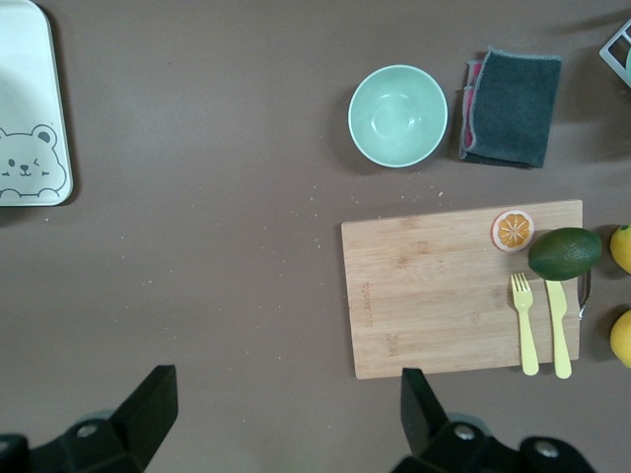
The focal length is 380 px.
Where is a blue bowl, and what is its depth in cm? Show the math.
Pixel: (397, 110)
Endpoints: (362, 152), (433, 80)
Size in the image = √((433 − 362)² + (152 − 80)²) = 101 px
True size ≈ 11.9 cm
Distance from the camera = focal length × true size ÷ size in the image = 380 × 11.9 ÷ 101 = 44.8 cm
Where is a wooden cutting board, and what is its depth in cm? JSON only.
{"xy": [428, 276], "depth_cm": 53.8}
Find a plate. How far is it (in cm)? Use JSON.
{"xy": [35, 177], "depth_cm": 53.9}
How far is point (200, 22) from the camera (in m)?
0.501
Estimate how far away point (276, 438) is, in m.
0.610
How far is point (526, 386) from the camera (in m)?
0.578
